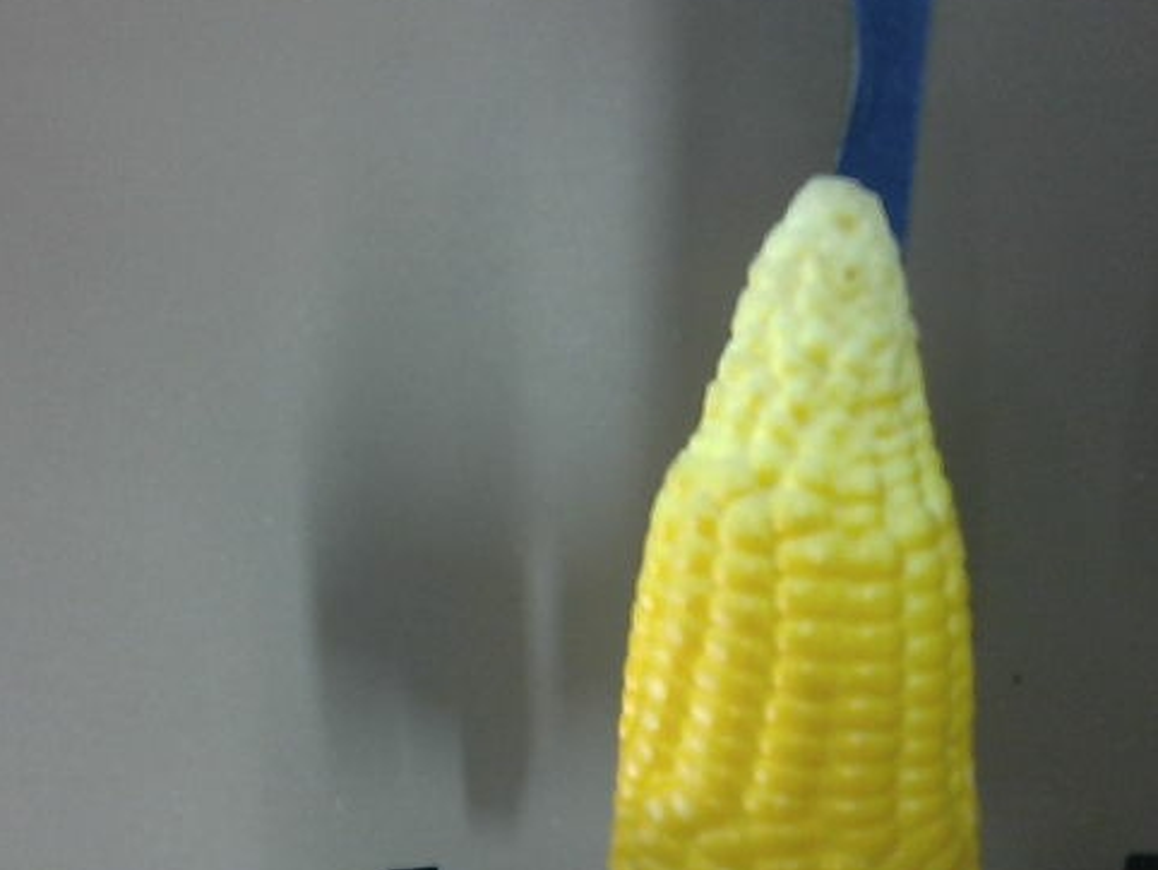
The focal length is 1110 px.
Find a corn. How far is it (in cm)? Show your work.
Position in the image: (789, 722)
Endpoints: (632, 614), (970, 629)
Size in pixels = √((970 − 632)² + (629 − 614)²) = 338 px
Actual size ≈ 3.8 cm
Depth = focal length × actual size / size in pixels = 1110 × 3.8 / 338 = 12.5 cm
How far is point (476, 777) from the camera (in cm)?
17.5
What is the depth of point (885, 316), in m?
0.121
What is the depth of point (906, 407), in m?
0.122
